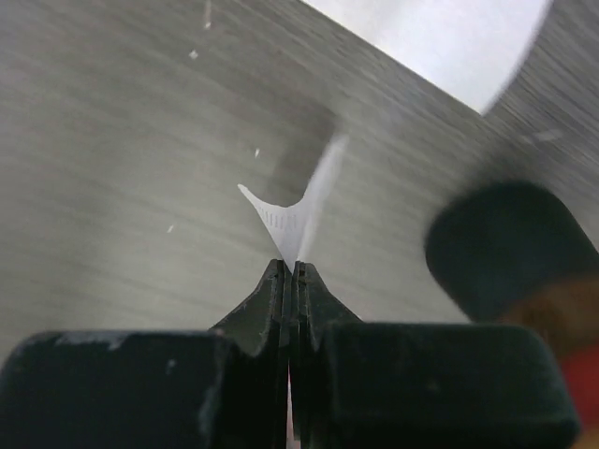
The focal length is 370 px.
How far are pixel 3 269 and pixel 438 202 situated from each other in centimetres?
27.6

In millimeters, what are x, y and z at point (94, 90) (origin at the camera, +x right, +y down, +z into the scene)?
(-96, -64, 170)

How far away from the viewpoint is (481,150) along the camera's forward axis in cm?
20.6

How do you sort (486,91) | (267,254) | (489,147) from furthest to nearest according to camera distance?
(267,254)
(489,147)
(486,91)

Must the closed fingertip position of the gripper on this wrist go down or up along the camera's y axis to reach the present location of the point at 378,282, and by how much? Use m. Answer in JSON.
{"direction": "down", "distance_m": 0.022}

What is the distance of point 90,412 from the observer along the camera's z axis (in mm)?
29

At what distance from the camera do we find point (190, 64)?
0.548 ft

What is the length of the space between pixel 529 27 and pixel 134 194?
0.216 metres

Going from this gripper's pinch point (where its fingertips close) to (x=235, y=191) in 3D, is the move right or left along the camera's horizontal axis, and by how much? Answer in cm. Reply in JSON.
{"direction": "left", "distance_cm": 3.4}

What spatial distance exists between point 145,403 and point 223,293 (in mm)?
234

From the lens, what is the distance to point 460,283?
0.710 feet

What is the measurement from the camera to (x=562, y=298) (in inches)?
6.64

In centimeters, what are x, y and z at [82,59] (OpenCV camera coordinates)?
(-9.7, -7.5, 16.2)

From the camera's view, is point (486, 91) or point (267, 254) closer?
point (486, 91)

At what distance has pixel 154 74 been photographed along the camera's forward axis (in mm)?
168

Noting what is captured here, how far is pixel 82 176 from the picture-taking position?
0.196 meters

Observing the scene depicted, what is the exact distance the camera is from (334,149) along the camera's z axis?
198mm

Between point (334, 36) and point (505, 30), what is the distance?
0.261 feet

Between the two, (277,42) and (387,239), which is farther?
(387,239)

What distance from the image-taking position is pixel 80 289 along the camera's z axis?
0.245 meters

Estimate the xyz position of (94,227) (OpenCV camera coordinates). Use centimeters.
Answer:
(-12.2, 0.1, 21.6)

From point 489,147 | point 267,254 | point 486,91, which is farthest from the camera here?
point 267,254

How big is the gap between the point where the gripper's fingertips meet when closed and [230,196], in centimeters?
8.0

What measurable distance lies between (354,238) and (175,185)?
0.113 meters

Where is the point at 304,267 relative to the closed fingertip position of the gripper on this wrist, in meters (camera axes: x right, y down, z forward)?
(0.005, -0.004, -0.018)

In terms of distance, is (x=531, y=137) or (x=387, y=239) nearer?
(x=531, y=137)

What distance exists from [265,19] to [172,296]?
0.186 m
